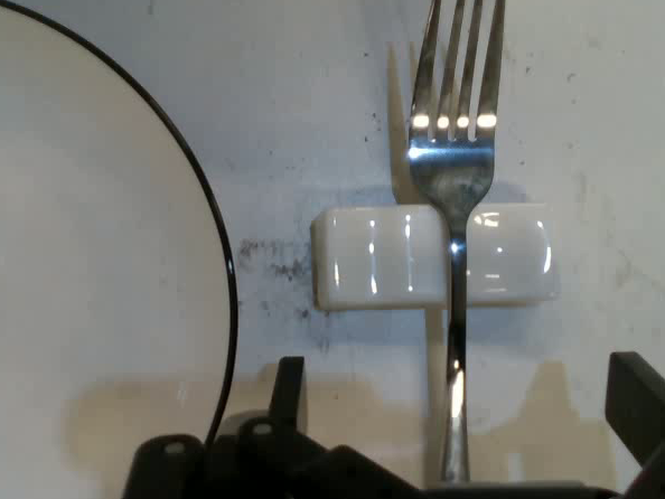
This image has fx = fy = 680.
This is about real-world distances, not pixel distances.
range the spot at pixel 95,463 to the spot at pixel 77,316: 45 mm.
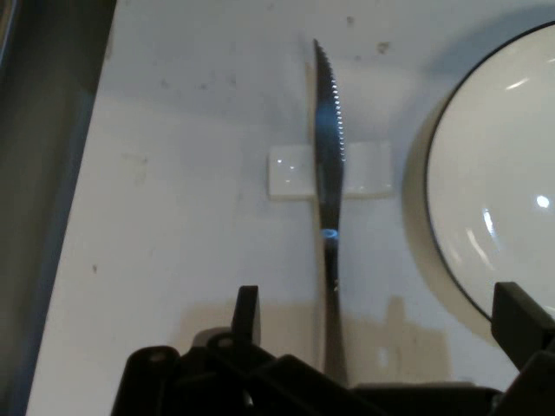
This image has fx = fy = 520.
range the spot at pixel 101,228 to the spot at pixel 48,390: 110 mm.
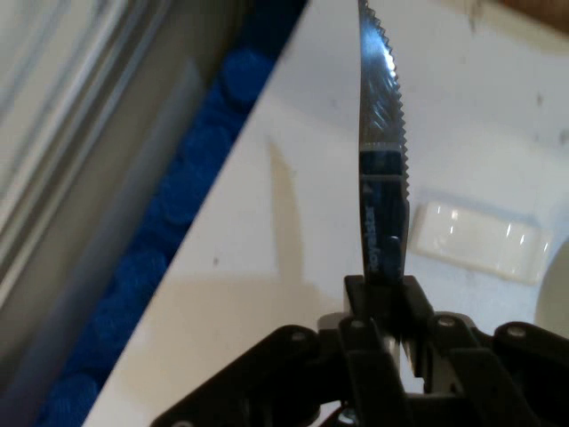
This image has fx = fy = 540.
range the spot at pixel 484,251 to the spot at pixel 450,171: 56 mm.
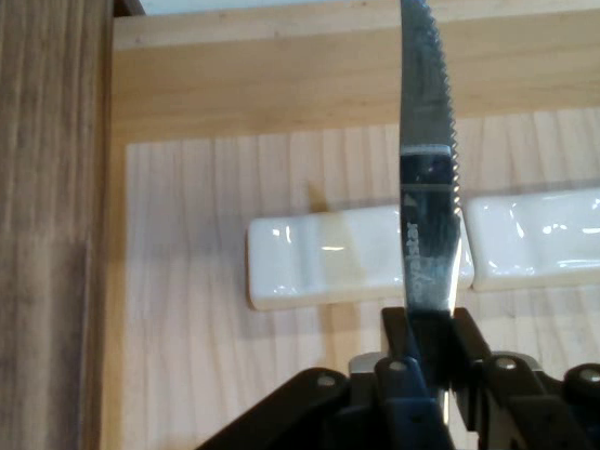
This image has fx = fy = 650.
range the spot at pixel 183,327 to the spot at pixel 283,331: 49 mm.
